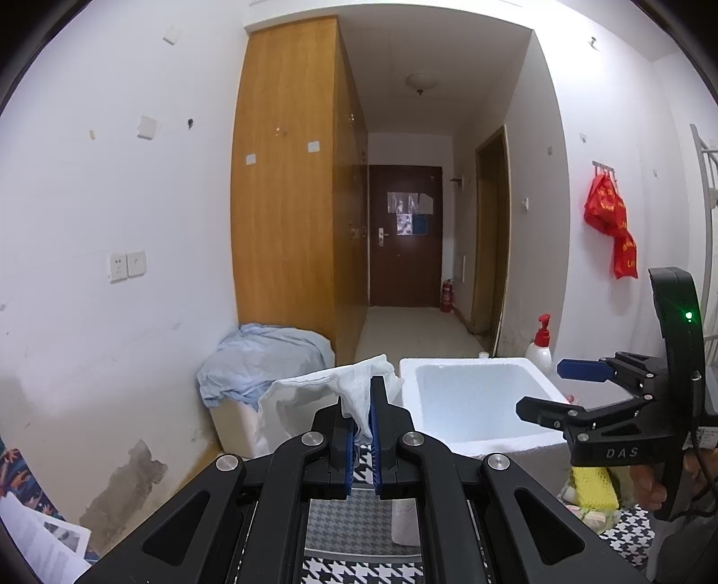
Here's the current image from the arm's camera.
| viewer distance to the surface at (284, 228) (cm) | 135 |
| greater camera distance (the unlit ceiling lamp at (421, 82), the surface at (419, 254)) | surface at (419, 254) |
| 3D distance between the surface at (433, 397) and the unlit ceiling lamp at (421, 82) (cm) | 268 |
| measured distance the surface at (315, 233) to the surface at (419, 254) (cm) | 266 |
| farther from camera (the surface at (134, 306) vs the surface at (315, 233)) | surface at (315, 233) |
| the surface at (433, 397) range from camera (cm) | 33 |
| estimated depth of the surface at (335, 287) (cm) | 147 |
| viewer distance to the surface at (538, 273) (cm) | 149 |
